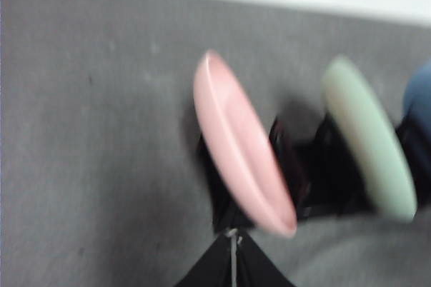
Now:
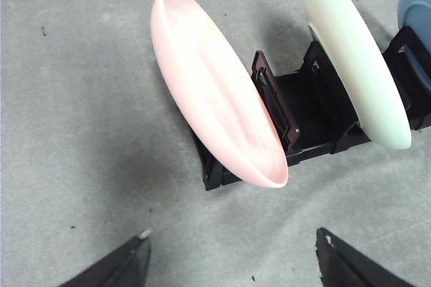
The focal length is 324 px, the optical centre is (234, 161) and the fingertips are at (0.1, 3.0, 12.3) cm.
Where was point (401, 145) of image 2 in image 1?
[407, 214]
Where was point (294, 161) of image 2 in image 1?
[302, 215]
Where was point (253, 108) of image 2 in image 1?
[270, 164]
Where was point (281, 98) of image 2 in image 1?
[295, 159]
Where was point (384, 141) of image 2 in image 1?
[390, 208]
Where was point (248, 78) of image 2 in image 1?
[268, 139]
